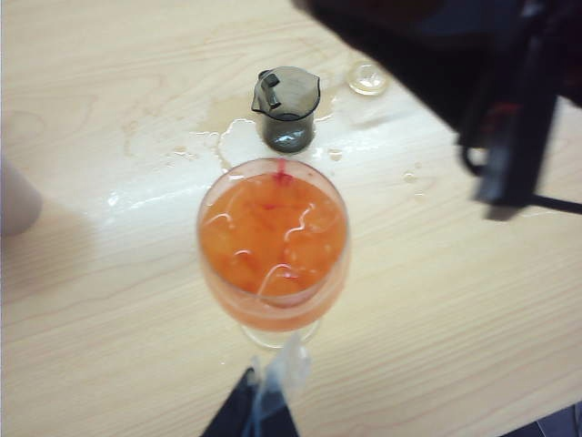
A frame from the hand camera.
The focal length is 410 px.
<question>Along the viewing direction, how far away is pixel 70,191? Round it.</question>
<answer>About 39 centimetres</answer>
<question>Camera distance of pixel 438,341? Round it.</question>
<answer>About 35 centimetres</answer>
<question>What's the z-distance of pixel 206,293 from the camera? Round it.</question>
<answer>About 36 centimetres</answer>
<question>What distance separates pixel 500,228 from the camera? Round it.</question>
<answer>About 39 centimetres</answer>
<question>depth of pixel 3,142
Round it.</question>
<answer>About 41 centimetres</answer>
<question>What's the 3D distance pixel 472,42 to pixel 70,191? Round it.</question>
<answer>About 38 centimetres</answer>
<question>Find the real distance, not the image one, between pixel 206,293 and pixel 438,341. Round it.</question>
<answer>About 20 centimetres</answer>
<question>Given 7 centimetres, is pixel 472,42 nearer the camera than that? Answer yes or no.</question>
<answer>No</answer>
